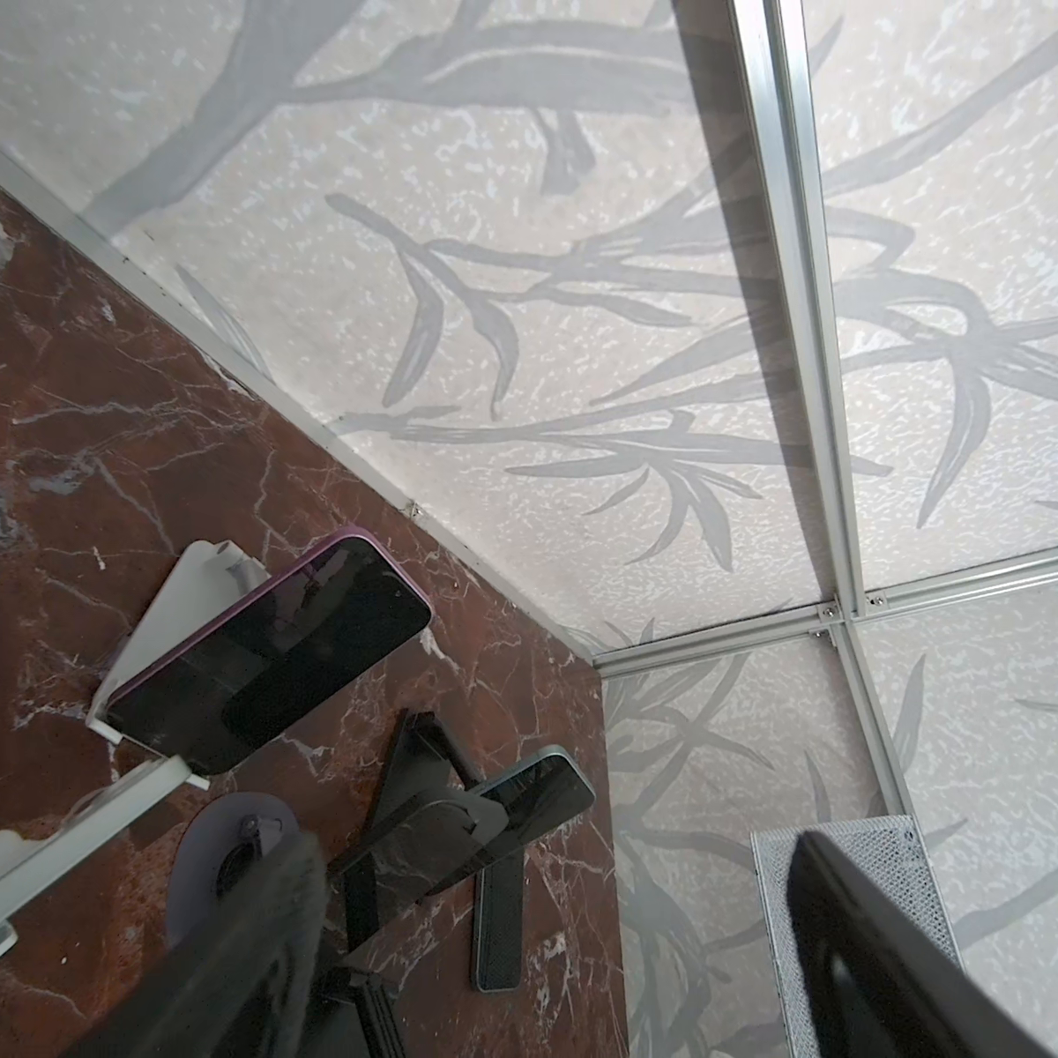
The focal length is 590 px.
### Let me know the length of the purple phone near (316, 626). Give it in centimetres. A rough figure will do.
15 centimetres

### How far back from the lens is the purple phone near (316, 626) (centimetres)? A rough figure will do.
29 centimetres

